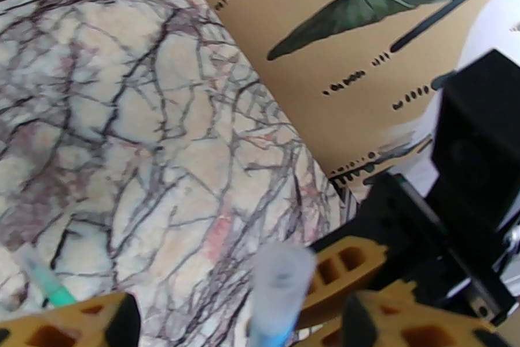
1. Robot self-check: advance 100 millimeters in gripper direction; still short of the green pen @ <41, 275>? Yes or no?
no
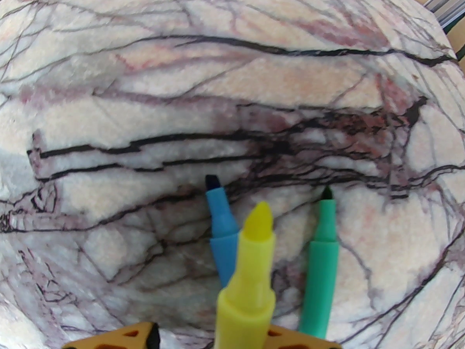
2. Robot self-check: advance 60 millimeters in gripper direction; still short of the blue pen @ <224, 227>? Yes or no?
no
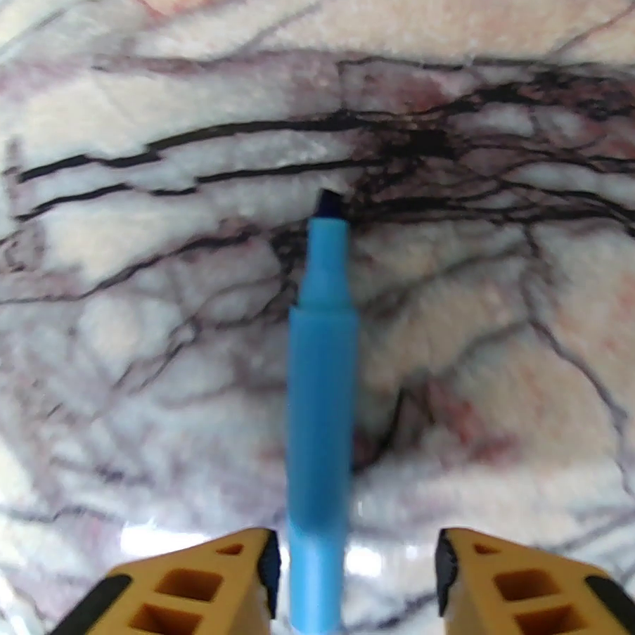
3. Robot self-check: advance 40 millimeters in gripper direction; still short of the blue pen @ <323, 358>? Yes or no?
no
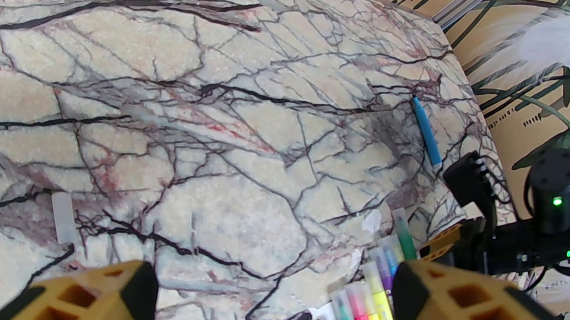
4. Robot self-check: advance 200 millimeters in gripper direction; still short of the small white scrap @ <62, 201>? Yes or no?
no
